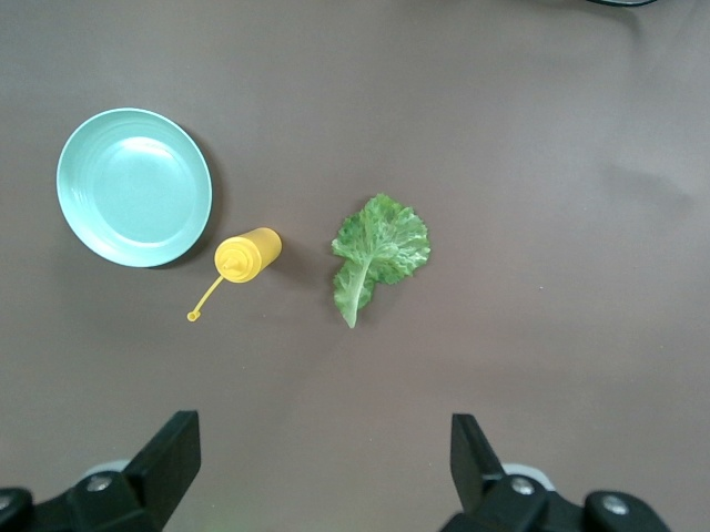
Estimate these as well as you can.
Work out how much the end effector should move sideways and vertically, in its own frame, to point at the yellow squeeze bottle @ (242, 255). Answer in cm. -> Move 10.2 cm left and 4.1 cm up.
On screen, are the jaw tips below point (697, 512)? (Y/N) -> N.
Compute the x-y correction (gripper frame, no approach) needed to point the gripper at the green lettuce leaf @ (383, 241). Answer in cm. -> Go 4.7 cm right and 4.8 cm up.
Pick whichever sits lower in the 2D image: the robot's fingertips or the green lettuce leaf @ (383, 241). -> In the 2D image, the robot's fingertips appear lower than the green lettuce leaf @ (383, 241).
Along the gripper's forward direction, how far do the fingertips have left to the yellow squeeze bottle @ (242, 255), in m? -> About 0.273 m.
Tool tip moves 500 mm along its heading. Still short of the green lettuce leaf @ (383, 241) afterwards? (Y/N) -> N
